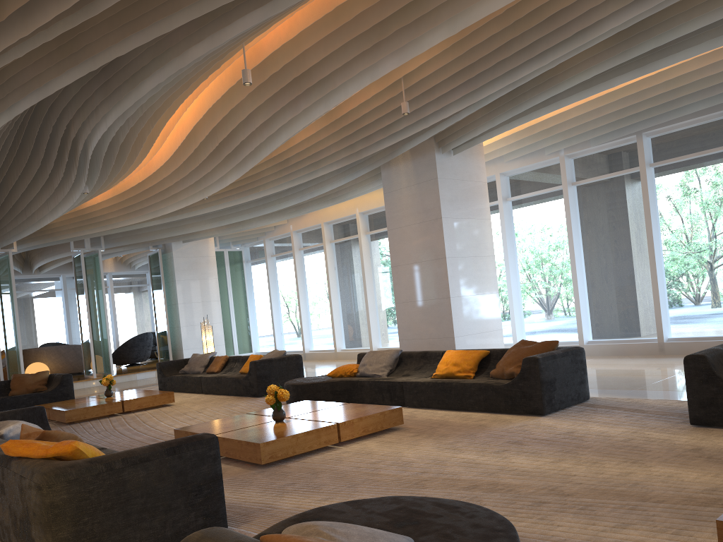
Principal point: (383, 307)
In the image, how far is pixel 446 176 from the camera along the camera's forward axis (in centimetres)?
989

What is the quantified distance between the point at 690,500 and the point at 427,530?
68.1 inches

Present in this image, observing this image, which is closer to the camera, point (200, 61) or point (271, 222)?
point (200, 61)

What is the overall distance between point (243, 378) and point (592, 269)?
20.2ft

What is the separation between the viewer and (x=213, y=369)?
457 inches

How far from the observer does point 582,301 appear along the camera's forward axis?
1088 cm

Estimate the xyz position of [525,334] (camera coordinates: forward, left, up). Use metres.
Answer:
(11.94, -2.72, -0.52)

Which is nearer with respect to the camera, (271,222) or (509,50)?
(509,50)

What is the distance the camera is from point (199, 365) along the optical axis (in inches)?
478

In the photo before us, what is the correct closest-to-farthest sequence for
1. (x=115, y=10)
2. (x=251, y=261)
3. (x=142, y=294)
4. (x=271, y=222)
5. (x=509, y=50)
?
1. (x=115, y=10)
2. (x=509, y=50)
3. (x=271, y=222)
4. (x=251, y=261)
5. (x=142, y=294)

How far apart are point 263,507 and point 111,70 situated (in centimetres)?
461

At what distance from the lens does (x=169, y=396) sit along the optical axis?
9821 mm

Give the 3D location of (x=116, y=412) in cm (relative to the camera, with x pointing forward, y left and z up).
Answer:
(926, 394, -156)

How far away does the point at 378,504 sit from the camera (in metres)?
2.80

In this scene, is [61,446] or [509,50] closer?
[61,446]

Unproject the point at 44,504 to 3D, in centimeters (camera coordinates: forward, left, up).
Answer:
(301, 163, -95)

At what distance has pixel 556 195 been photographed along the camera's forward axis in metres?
11.2

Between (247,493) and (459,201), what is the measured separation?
267 inches

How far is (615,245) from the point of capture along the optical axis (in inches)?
414

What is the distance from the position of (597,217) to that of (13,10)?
29.2ft

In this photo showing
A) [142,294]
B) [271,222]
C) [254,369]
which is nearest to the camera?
[254,369]

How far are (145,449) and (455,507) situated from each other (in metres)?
1.72

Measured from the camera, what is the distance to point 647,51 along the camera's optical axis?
20.7ft
